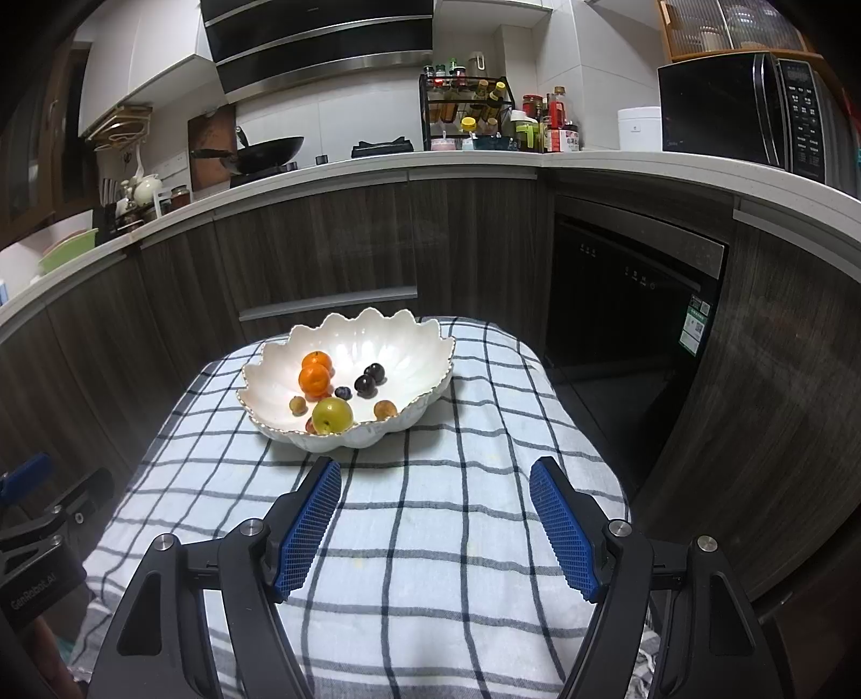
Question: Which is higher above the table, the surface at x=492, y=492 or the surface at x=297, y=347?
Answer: The one that's higher is the surface at x=297, y=347.

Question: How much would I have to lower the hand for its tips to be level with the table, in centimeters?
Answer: To bring its tips level with the table, the hand must descend 16.0cm.

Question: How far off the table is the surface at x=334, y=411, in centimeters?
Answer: Measured up from the table, the surface at x=334, y=411 is at 4.2cm.

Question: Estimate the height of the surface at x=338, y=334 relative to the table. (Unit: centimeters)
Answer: The surface at x=338, y=334 is 4.1cm above the table.

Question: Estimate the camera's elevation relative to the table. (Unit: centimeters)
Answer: The camera is 26.1cm above the table.

